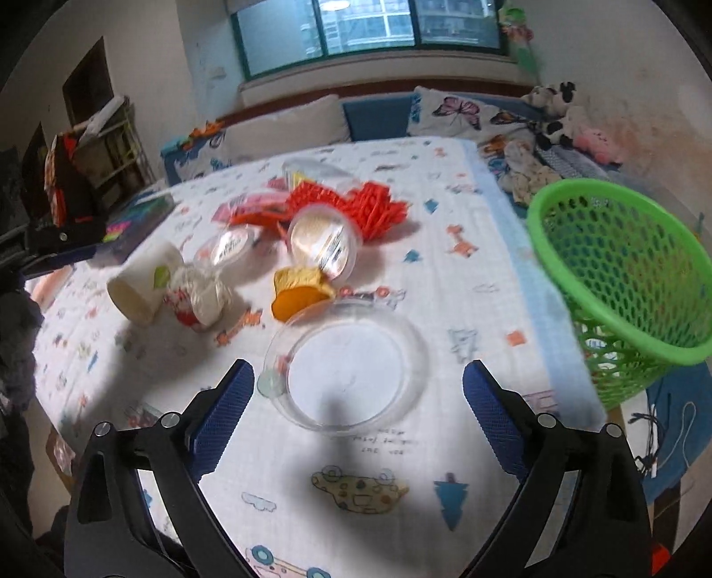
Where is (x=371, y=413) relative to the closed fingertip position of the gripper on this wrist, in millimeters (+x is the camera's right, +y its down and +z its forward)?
(7, 36, 17)

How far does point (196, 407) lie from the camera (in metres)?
0.074

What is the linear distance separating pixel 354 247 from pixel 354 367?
9.0 centimetres

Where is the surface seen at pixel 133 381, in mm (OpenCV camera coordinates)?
(-207, 87, 178)

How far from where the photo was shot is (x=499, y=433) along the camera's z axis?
74 millimetres

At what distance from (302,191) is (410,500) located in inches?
10.15

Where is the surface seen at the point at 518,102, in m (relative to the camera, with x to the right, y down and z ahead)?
(0.777, -0.893, 0.933)

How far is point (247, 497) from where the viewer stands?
113mm

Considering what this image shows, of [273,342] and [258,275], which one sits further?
[258,275]

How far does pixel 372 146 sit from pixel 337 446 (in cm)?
54.5

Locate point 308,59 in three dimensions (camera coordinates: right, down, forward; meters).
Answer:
(-0.370, -1.701, 1.497)

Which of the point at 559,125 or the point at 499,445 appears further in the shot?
the point at 559,125

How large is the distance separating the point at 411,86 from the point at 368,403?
5.181 feet

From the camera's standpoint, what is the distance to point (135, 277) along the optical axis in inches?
7.95

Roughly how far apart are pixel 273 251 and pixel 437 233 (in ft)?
0.561

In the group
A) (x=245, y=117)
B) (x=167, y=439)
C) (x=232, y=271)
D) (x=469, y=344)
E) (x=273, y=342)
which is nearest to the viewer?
(x=167, y=439)

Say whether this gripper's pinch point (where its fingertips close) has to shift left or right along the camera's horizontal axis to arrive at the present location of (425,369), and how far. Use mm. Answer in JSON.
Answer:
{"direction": "right", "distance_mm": 40}

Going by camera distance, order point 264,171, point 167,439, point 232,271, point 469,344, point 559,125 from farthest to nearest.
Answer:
point 559,125
point 264,171
point 232,271
point 469,344
point 167,439

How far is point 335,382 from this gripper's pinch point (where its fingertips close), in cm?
4.5

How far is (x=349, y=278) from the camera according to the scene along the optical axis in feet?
0.762

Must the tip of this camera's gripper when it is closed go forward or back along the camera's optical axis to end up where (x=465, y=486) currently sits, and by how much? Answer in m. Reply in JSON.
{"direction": "back", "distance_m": 0.024}

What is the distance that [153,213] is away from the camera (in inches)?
17.30

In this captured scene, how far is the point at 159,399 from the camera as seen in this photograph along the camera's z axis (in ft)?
0.542

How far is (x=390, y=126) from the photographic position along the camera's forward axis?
1100mm

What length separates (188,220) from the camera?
41.6 centimetres

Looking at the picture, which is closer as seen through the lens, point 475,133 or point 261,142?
point 475,133

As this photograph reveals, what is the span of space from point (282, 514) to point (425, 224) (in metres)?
0.275
